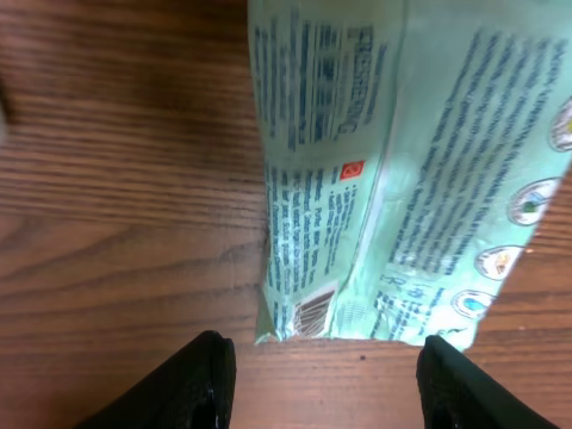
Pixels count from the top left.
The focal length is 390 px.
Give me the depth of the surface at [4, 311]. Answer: 15.9 cm
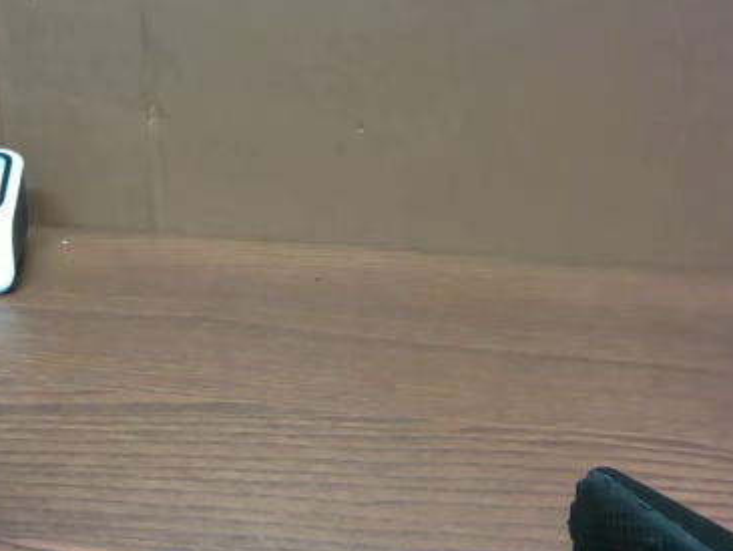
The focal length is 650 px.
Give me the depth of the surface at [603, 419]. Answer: 43.2 cm
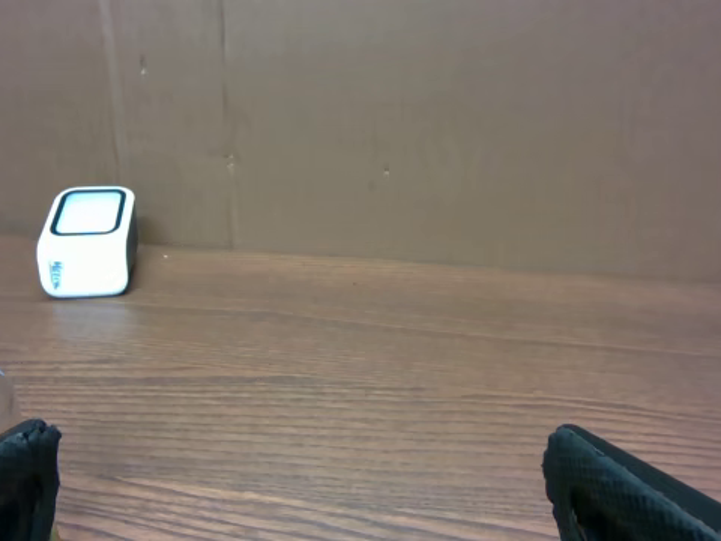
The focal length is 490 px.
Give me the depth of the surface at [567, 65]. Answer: 53.3 cm
